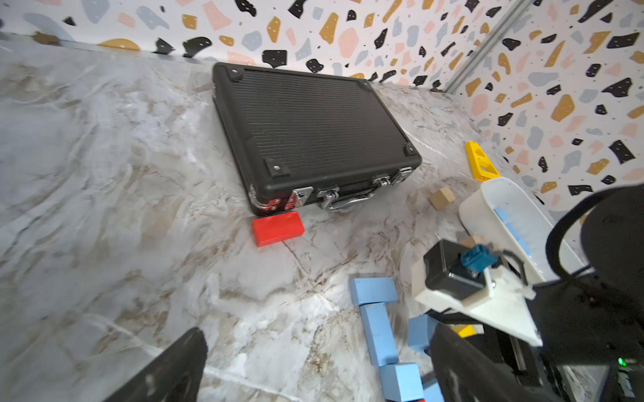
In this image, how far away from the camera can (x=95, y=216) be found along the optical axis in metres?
0.226

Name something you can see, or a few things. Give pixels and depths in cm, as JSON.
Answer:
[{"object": "white bin", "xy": [477, 205], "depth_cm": 41.7}]

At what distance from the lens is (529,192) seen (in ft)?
2.232

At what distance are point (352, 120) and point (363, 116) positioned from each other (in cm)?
3.2

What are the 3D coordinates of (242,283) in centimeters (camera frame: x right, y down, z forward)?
(-8.3, 7.6, 24.7)

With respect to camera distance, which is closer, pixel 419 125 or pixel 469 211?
pixel 469 211

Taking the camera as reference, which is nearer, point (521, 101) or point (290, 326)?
point (290, 326)

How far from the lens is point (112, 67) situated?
32.0cm

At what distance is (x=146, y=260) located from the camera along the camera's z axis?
0.738 ft

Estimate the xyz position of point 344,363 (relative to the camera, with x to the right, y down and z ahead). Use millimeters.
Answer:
(29, 158, 247)

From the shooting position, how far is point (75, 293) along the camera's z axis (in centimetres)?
19.4

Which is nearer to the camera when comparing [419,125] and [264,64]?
[264,64]

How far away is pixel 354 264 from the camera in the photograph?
1.017ft

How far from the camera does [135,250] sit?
0.738ft

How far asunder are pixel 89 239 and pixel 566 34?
1.050 meters

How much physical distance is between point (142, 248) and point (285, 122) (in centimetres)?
21.0

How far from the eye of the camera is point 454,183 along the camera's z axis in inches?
19.95

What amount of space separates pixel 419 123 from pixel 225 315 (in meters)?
0.596
